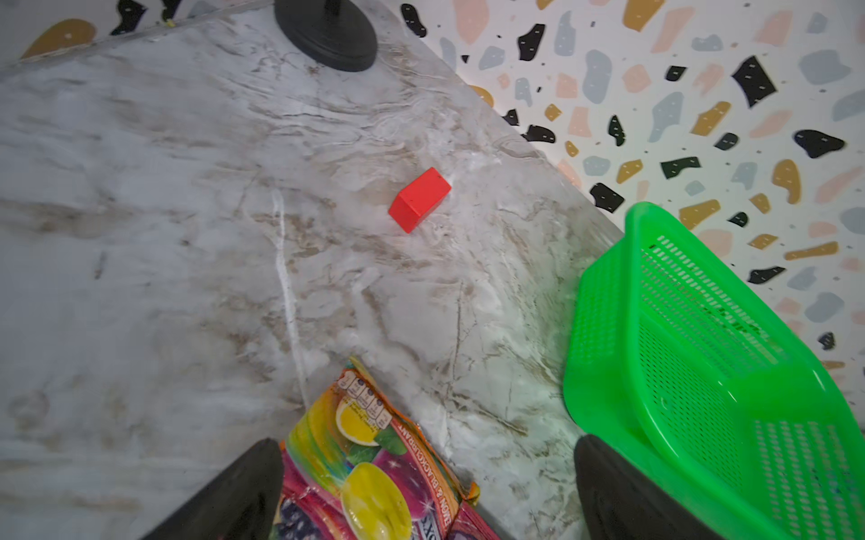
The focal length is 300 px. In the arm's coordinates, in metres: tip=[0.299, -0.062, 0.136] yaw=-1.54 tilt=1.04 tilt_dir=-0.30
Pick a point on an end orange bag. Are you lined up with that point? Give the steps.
End orange bag: pixel (366, 490)
Going straight down, the gripper lands at: (345, 453)
Offset right in the picture ≈ 0.013 m
Offset up in the picture ≈ -0.017 m
Picture right, in the arm's axes = (cos(yaw), sin(yaw)) = (cos(-1.54), sin(-1.54)) = (0.031, -1.000)
Picture up, in the arm's axes = (-sin(yaw), cos(yaw)) = (1.000, 0.031)
Move = offset right * picture right + offset up * picture up = 0.013 * (0.031, -1.000) + (-0.017) * (1.000, 0.031) = (-0.017, -0.014) m
Goal = tip + move = (0.299, -0.062) + (-0.017, -0.014) = (0.282, -0.076) m
Distance to move = sqrt((-0.017)^2 + (-0.014)^2) = 0.022 m
Lined up (within 0.02 m)? 0.022 >= 0.02, so no
